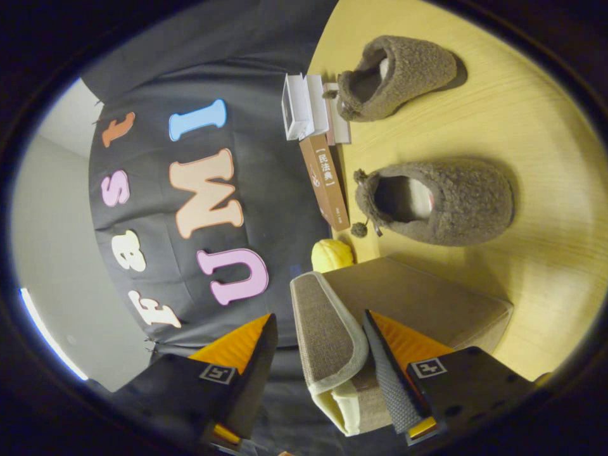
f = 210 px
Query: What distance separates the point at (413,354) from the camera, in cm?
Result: about 7.1 cm
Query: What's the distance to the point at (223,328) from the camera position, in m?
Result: about 0.939 m
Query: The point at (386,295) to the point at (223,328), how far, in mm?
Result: about 1046 mm
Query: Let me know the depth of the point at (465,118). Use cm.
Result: about 12.4 cm
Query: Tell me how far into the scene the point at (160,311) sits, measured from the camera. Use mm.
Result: about 884 mm
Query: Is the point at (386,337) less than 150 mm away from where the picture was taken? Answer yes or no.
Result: yes
